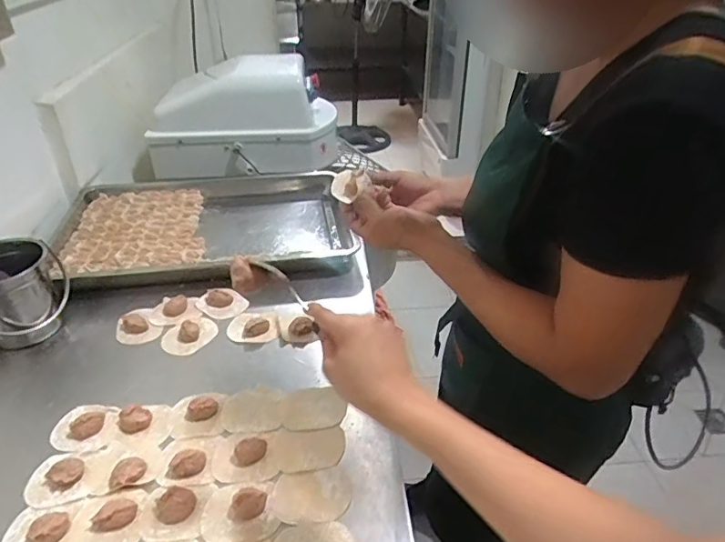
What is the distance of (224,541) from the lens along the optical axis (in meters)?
0.568

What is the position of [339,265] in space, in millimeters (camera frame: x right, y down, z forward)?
(-44, -10, 995)

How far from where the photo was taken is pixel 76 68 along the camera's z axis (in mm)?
1312

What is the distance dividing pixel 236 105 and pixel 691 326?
1.367m

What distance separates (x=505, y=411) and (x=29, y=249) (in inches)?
30.63

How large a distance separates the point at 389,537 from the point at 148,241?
2.428 ft

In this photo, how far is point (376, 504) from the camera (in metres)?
0.602

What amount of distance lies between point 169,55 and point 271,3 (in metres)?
0.437

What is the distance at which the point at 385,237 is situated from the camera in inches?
25.80

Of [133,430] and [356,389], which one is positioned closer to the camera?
[356,389]

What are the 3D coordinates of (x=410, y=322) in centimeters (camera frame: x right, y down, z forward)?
(20.9, 22.5, 229.1)

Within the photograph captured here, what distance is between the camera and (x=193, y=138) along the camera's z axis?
4.686 ft

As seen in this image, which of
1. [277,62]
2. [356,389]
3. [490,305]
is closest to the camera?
[356,389]

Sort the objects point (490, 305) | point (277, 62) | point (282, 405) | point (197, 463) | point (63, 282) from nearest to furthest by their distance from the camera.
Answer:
point (490, 305) < point (197, 463) < point (282, 405) < point (63, 282) < point (277, 62)

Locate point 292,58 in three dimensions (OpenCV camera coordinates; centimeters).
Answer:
(-19.3, -58.9, 144.9)

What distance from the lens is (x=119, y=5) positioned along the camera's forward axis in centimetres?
183.8

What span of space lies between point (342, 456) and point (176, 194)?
809mm

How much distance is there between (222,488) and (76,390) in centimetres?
30.7

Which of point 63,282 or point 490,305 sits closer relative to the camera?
point 490,305

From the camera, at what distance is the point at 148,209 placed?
1.155m

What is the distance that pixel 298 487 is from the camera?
2.032 feet

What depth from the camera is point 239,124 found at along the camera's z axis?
165.3 cm

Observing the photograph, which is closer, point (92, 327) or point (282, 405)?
point (282, 405)
